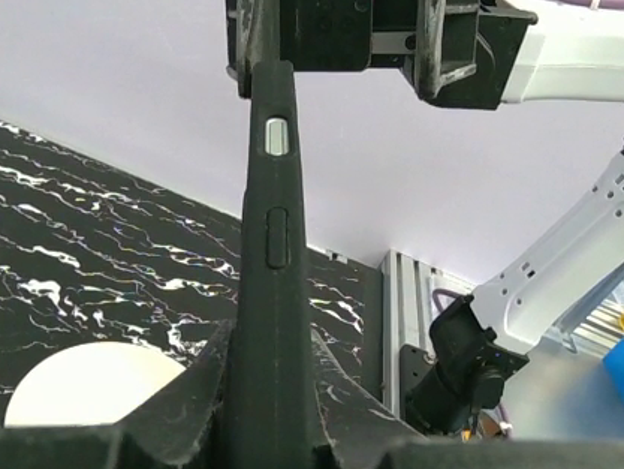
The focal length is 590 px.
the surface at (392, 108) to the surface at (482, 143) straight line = 5.2 inches.
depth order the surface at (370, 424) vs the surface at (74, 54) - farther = The surface at (74, 54).
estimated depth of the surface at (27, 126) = 31.3 inches.
